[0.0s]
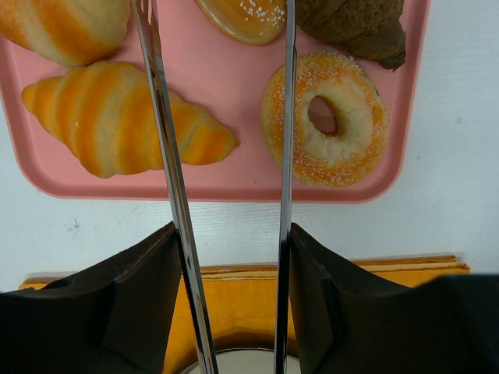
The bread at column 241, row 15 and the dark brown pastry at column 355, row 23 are 3 inches apart.
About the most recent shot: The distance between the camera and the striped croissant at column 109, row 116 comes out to 8 inches.
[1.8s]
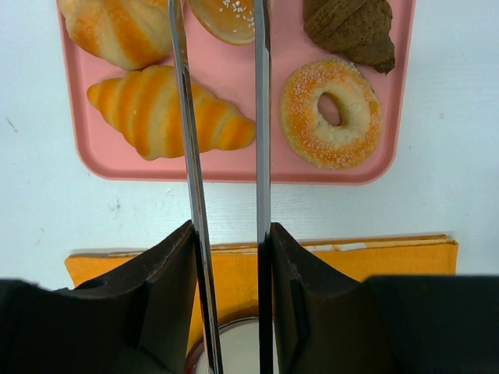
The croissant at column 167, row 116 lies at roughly 10 inches from the camera.
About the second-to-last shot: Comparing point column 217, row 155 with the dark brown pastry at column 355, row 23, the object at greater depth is point column 217, row 155.
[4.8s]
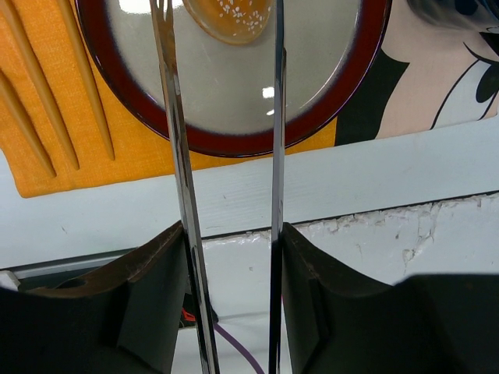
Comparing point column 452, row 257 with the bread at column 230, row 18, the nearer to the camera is the bread at column 230, row 18.
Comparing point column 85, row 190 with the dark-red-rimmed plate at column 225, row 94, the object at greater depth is point column 85, row 190.
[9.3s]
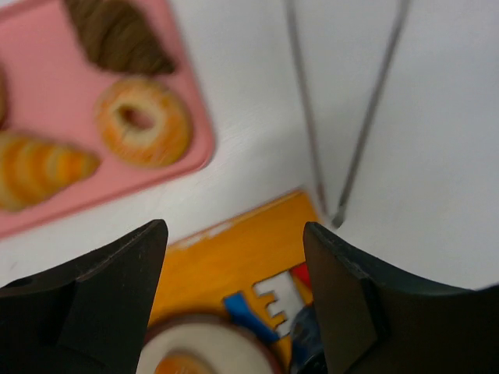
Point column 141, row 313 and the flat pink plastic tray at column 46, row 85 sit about 12 inches from each other.
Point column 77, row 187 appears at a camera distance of 13 inches.
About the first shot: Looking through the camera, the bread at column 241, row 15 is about 7 inches away.
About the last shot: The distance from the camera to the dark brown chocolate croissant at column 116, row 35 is 11 inches.
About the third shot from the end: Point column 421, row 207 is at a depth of 12 inches.
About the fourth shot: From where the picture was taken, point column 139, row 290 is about 4 inches away.
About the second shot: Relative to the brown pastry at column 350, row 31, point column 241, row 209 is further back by 3 inches.
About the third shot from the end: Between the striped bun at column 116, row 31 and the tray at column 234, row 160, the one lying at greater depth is the tray.
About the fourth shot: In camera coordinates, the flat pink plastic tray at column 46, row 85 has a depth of 13 inches.
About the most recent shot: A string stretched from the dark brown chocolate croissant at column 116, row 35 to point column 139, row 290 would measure 10 inches.
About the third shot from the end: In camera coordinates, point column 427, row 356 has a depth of 1 inch.
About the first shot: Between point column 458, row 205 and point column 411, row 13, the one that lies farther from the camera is point column 458, row 205.
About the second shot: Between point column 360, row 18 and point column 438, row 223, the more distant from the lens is point column 438, row 223.
